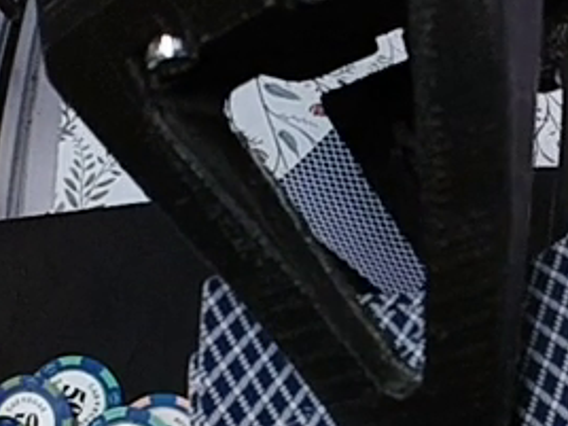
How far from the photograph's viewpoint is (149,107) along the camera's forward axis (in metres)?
0.086

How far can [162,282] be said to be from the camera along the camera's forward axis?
12.28 inches

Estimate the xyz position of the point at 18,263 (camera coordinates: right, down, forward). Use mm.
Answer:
(-117, 20, 303)

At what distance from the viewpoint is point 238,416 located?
82 mm

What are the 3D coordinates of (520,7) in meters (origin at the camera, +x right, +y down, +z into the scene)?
(0.023, -0.021, 0.068)

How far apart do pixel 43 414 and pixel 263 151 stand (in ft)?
0.607

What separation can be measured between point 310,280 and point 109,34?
0.038 m

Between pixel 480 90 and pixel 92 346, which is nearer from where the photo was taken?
pixel 480 90

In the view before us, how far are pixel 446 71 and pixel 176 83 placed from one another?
0.111 feet

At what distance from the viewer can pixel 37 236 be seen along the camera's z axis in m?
0.311

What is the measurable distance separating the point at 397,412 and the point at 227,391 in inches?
0.81

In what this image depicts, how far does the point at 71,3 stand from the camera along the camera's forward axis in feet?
0.280

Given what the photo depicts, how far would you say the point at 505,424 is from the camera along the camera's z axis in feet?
0.241

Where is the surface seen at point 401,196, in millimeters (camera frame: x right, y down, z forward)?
(23, -3, 141)

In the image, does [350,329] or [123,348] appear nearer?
[350,329]

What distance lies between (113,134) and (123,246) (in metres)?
0.237

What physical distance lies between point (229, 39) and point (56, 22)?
2.4cm

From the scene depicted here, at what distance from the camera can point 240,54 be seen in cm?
8.4

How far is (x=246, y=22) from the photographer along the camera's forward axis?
7.8 cm

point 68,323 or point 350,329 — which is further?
point 68,323

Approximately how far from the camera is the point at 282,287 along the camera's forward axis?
0.084 metres
